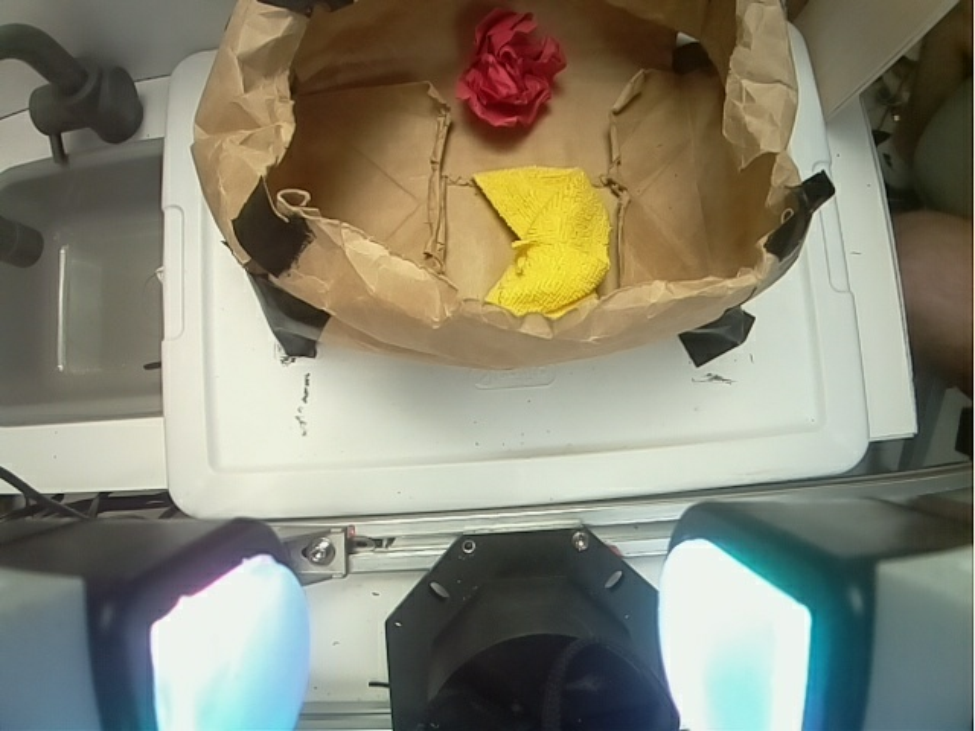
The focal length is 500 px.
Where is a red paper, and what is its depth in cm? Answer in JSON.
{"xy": [509, 66], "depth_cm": 26.5}
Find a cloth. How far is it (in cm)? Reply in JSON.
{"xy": [552, 238], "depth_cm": 26.3}
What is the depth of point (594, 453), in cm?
28.8
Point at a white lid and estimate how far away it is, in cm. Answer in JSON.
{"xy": [503, 434], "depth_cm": 29.3}
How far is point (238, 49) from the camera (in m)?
0.192
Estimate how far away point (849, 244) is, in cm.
29.6
